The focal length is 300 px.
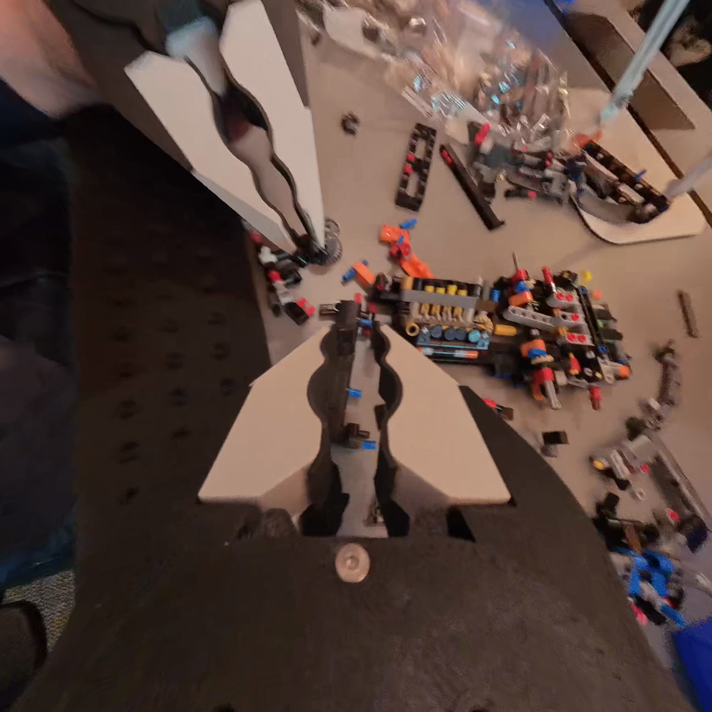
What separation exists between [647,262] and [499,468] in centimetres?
36.4

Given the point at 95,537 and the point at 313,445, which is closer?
the point at 313,445

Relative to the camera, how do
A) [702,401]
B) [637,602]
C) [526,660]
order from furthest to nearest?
[702,401]
[637,602]
[526,660]

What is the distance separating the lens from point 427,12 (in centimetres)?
29.5

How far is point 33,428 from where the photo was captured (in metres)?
0.229

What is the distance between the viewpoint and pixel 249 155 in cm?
25.0

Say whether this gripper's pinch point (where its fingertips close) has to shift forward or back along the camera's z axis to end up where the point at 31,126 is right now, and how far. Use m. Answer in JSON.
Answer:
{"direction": "forward", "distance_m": 0.048}

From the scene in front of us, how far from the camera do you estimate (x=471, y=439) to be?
7.6 cm

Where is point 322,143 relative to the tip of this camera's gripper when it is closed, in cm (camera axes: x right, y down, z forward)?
(-3.0, -17.7, 11.7)

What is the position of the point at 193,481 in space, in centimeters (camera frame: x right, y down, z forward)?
(-3.6, 2.8, 6.5)

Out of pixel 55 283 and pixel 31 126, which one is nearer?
pixel 31 126

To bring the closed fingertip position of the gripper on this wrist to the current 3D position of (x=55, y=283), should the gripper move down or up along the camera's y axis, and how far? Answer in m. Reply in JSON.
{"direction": "up", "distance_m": 0.047}

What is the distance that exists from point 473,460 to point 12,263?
14.49 inches

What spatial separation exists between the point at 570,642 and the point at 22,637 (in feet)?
1.075

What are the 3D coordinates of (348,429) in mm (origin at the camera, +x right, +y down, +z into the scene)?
(-5, 44, 179)

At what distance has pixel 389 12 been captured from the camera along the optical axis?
29.2cm

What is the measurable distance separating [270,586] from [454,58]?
45.5cm

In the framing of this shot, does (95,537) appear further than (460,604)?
Yes

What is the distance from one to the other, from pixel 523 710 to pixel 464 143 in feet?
1.250

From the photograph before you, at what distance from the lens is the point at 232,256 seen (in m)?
0.193

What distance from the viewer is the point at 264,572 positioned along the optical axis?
0.048m

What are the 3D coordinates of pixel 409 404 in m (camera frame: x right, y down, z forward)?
(0.016, 0.014, 0.087)

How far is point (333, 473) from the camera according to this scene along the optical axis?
7.01 inches

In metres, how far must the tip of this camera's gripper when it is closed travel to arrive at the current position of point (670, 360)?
0.280

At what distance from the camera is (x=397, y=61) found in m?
0.262

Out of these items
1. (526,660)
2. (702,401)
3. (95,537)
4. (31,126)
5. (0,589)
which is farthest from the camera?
(0,589)

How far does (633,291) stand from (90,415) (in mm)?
424
